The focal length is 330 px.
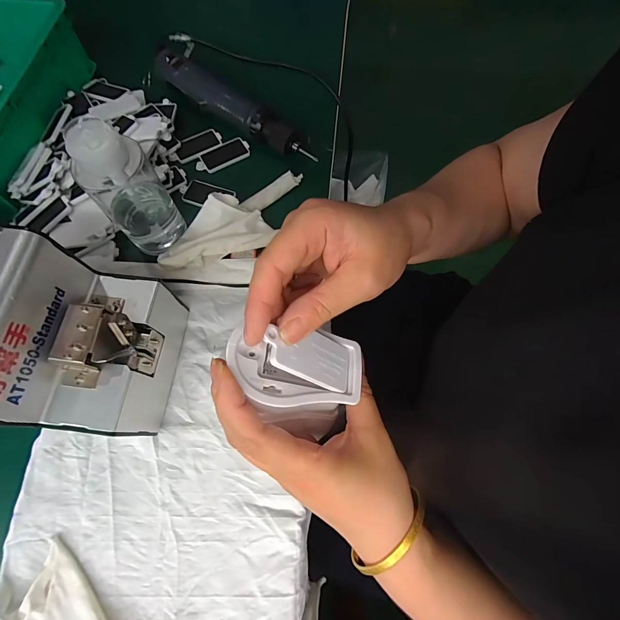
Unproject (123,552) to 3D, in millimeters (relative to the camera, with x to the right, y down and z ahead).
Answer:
(-158, 205, 280)

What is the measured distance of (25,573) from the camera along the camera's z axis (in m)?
0.27

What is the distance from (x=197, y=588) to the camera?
0.27 metres

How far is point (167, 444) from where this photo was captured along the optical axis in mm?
309

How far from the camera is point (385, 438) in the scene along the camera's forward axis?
21.6 cm

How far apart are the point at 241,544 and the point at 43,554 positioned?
16.5 centimetres

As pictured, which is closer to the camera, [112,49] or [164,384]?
[164,384]

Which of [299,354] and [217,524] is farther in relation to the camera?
[217,524]

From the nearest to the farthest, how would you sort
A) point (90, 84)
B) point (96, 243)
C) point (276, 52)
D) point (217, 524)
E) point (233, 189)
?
point (217, 524)
point (96, 243)
point (233, 189)
point (90, 84)
point (276, 52)

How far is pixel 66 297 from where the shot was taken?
0.25 meters

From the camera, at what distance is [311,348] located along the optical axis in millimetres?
207

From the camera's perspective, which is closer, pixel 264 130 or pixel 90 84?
pixel 264 130

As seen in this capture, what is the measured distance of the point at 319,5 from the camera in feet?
1.86

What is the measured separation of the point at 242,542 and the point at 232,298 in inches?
8.93

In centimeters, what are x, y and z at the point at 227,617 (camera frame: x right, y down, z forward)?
(-6.6, 24.7, 26.5)

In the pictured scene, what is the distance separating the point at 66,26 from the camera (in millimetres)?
422

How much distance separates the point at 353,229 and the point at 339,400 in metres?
0.11

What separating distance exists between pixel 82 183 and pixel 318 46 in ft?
1.86

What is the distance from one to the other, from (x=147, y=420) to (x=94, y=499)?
0.252ft

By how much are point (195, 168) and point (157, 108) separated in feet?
0.34

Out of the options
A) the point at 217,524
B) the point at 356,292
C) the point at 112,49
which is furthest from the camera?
the point at 112,49

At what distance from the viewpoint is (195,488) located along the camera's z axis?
0.976 feet

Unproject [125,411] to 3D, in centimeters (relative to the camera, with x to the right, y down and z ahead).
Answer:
(-16.9, 9.3, 30.3)
